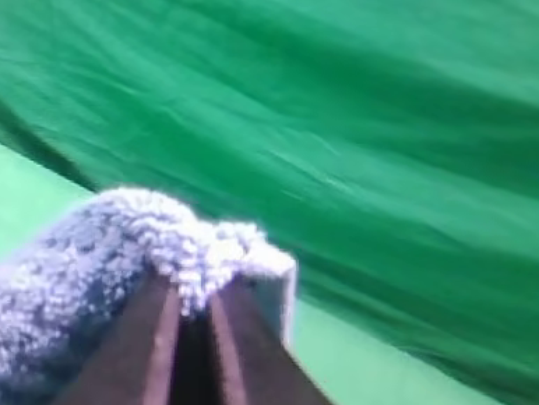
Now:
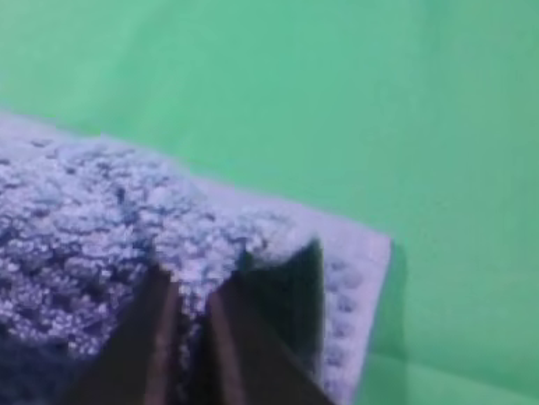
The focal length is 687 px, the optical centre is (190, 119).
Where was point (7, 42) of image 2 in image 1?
out of view
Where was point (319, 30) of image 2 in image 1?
out of view
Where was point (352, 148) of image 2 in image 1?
out of view
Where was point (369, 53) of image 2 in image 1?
out of view
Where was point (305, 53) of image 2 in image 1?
out of view
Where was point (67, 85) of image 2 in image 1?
out of view
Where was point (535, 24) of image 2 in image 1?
out of view
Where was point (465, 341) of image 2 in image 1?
out of view
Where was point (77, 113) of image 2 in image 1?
out of view
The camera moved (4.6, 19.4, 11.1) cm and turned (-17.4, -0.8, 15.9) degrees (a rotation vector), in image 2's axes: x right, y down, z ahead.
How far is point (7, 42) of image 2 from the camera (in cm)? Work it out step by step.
In image 1: out of view, so can't triangulate
Depth ~ 29.9 cm
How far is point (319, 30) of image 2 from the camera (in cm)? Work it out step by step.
In image 1: out of view, so can't triangulate
Depth ~ 28.8 cm
